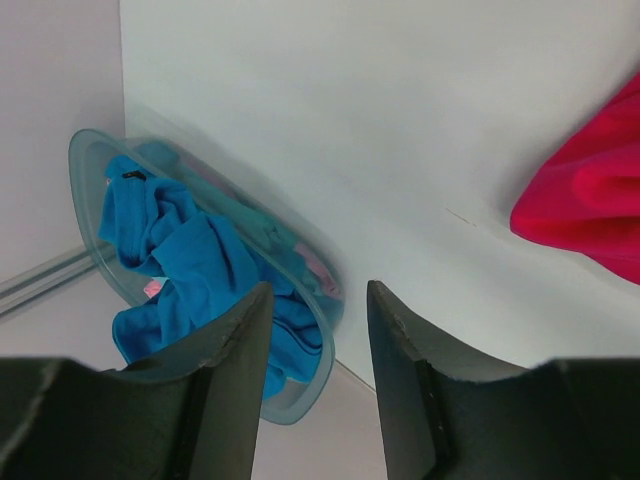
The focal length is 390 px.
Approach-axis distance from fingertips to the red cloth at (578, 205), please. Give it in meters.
I'd say 0.06 meters.
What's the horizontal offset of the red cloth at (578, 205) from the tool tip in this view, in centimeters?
Maybe 14 centimeters to the right.
